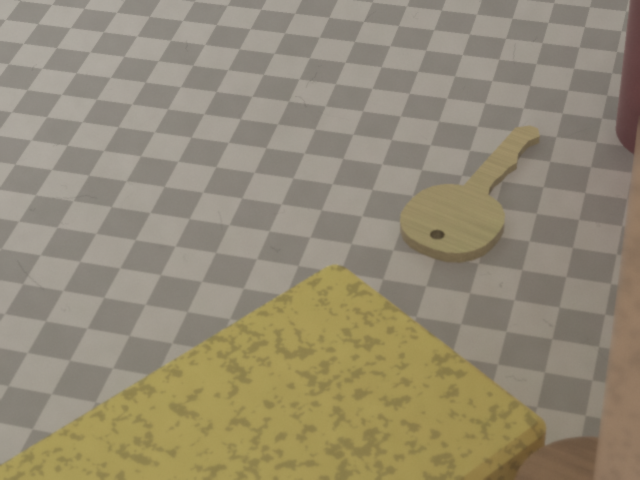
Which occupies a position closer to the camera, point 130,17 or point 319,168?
point 319,168

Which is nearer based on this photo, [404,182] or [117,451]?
[117,451]

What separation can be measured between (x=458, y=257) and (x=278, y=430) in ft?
0.325

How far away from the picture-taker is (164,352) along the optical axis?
0.373 metres

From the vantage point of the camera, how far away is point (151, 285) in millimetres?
391

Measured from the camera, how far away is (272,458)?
30.5 cm

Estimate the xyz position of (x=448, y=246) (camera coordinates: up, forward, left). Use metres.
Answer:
(-0.002, 0.392, -0.034)

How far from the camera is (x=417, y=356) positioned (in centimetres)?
32.4

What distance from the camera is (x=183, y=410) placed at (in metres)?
0.316

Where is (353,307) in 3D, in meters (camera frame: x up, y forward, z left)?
(-0.015, 0.336, -0.008)

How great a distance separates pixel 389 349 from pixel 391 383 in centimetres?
1.0

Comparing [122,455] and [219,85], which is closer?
[122,455]

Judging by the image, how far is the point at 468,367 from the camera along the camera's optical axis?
321 millimetres

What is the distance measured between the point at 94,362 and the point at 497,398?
0.110 metres

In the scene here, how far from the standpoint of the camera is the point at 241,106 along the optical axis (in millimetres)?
448

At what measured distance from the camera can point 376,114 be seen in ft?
1.450

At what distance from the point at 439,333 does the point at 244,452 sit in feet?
0.275
